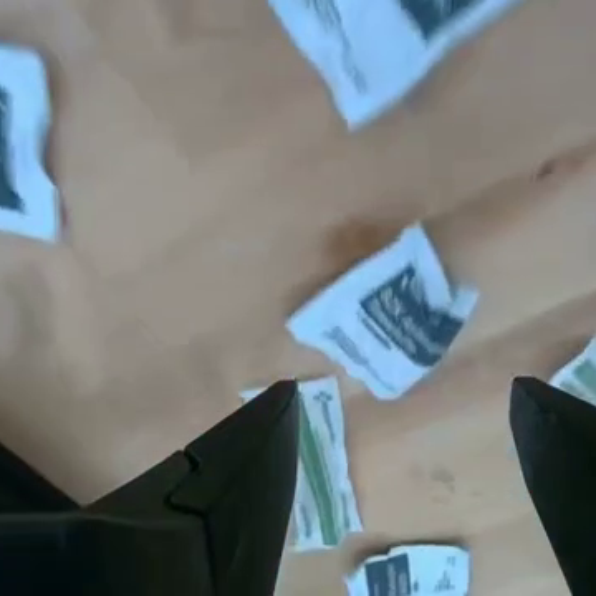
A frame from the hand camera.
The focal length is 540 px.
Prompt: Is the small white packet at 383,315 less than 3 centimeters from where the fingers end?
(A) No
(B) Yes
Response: A

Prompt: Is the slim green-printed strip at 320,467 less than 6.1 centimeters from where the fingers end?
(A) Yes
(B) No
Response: B

